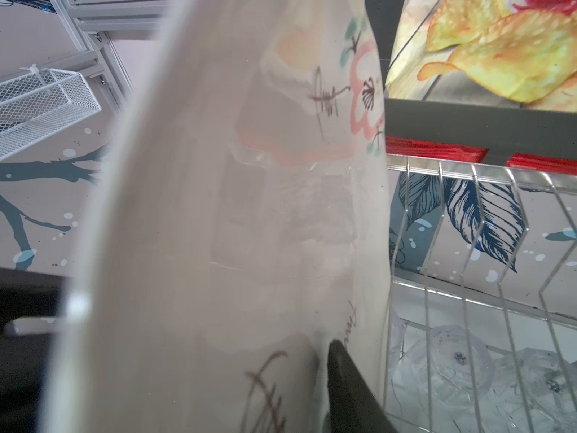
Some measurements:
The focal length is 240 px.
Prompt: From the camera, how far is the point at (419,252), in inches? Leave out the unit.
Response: 19.2

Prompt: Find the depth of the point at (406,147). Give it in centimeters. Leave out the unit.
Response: 20.7

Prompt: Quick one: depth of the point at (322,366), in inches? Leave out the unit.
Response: 3.7

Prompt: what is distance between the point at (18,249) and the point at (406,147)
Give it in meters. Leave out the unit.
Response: 0.614

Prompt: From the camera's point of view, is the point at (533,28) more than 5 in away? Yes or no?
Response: Yes.

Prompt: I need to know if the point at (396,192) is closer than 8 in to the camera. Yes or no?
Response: No.

